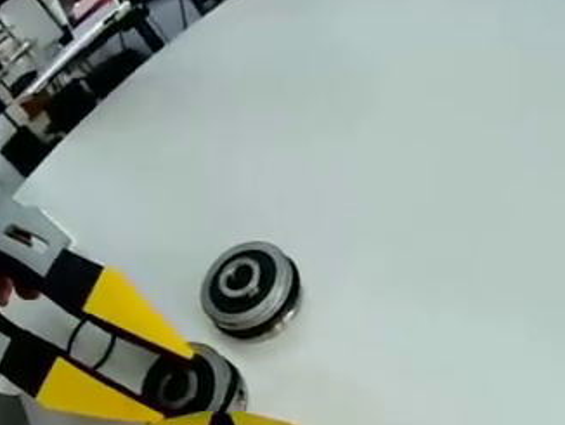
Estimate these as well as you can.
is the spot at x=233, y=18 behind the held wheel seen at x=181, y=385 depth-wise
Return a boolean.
True
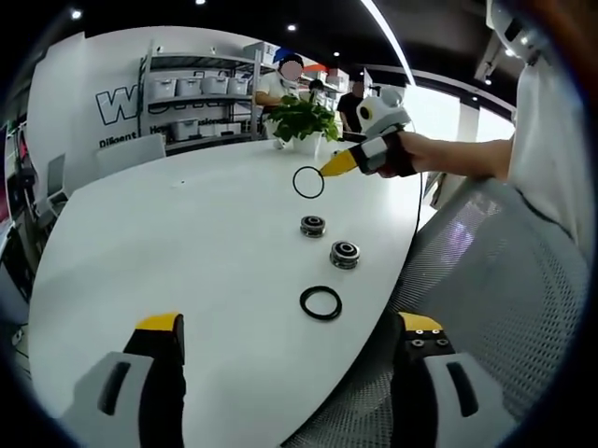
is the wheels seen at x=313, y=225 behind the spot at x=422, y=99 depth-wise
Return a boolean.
False
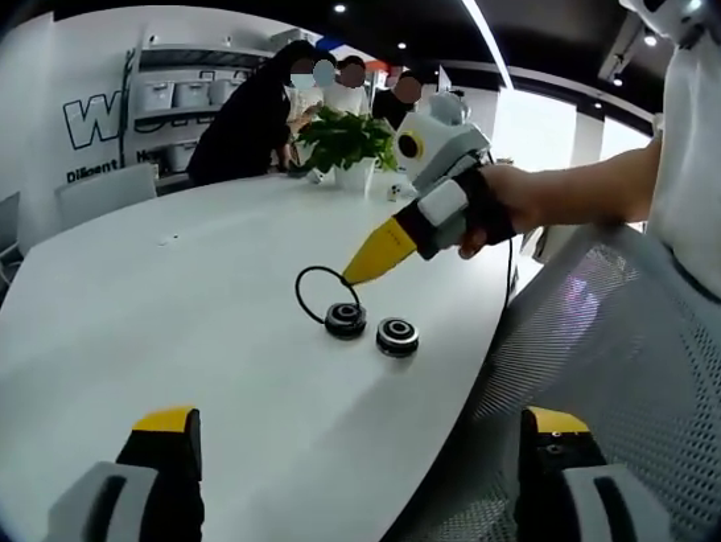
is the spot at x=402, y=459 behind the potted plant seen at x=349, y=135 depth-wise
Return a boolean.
False
